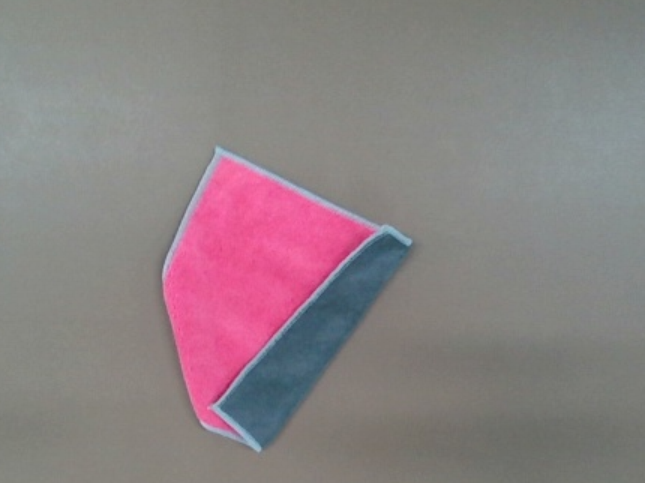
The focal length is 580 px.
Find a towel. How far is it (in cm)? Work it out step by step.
Pixel: (273, 272)
Endpoints: (205, 426), (313, 195)
Span in pixels = √((313 - 205)² + (426 - 195)²) = 255 px
True span ≈ 24.2 cm
Distance = focal length × true span / span in pixels = 580 × 24.2 / 255 = 55.0 cm
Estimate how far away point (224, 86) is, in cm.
50.8
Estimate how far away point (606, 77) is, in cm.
50.8
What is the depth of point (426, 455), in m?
0.58
